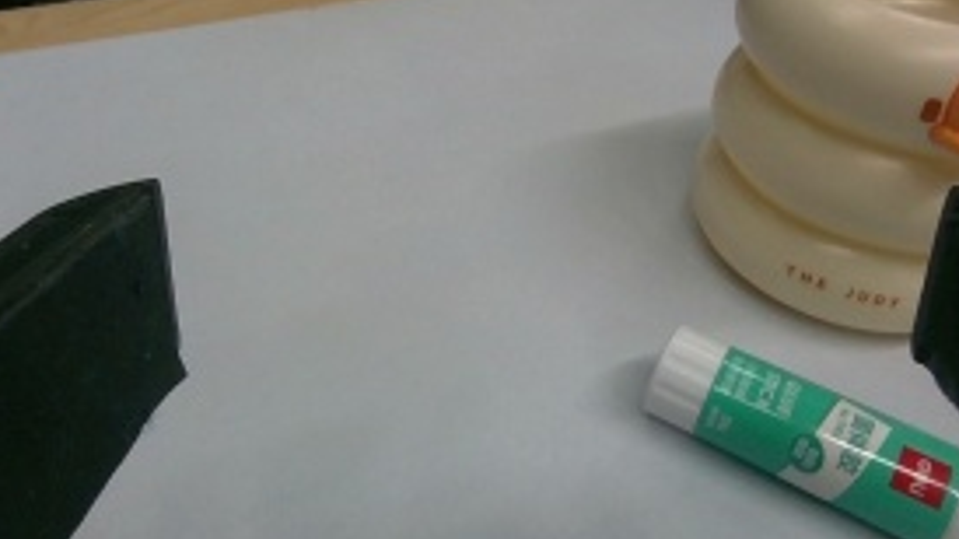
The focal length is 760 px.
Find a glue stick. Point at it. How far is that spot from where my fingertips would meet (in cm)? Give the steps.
Where the fingertips would meet: pixel (537, 233), depth ≈ 11.4 cm
Glue stick: pixel (939, 495), depth ≈ 16.8 cm
Forward = object depth − fingertip depth = 16.8 − 11.4 = 5.4 cm
Right of the fingertips ≈ 9.5 cm
Down from the fingertips ≈ 6.2 cm
Total distance = √(forward² + right² + down²) = √(5.4² + 9.5² + 6.2²) = 12.6 cm
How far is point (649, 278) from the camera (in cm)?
24.9
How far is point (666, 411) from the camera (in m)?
0.20
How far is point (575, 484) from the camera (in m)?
0.19
